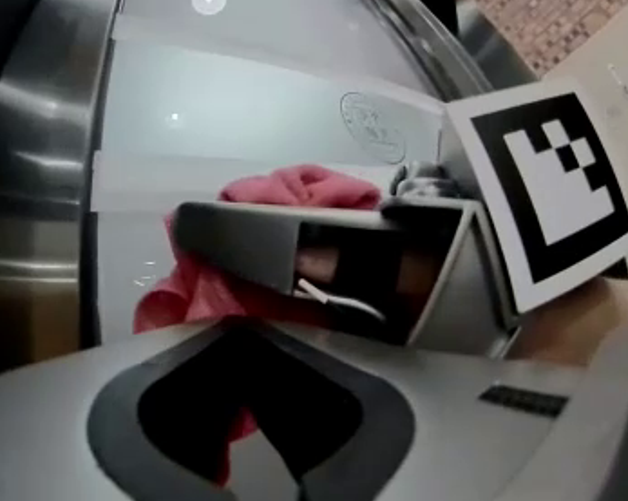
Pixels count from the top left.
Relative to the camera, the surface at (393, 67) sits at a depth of fifty-four centimetres.
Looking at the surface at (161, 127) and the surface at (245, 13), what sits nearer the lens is the surface at (161, 127).
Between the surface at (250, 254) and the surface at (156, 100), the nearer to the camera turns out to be the surface at (250, 254).
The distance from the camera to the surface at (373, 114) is forty centimetres.
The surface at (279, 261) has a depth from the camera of nine centimetres.
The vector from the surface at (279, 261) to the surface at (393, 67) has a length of sixty-three centimetres.
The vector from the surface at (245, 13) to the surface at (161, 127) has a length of twenty-seven centimetres.
